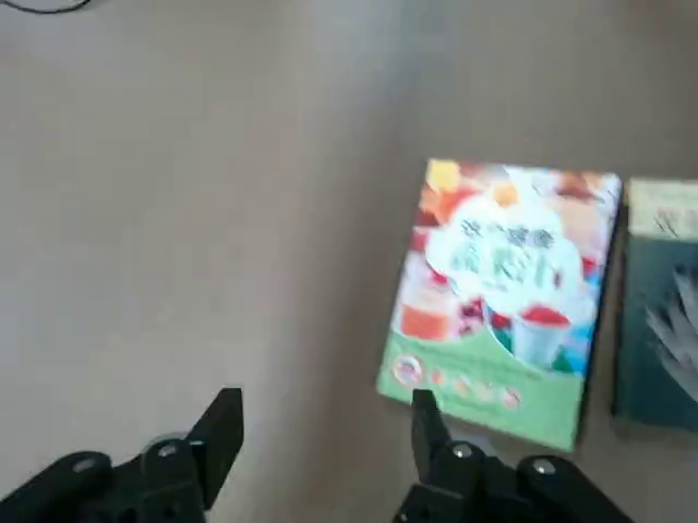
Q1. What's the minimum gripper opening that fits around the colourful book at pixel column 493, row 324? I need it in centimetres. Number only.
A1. 17.4

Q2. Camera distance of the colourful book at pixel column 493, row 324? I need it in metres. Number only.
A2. 0.386

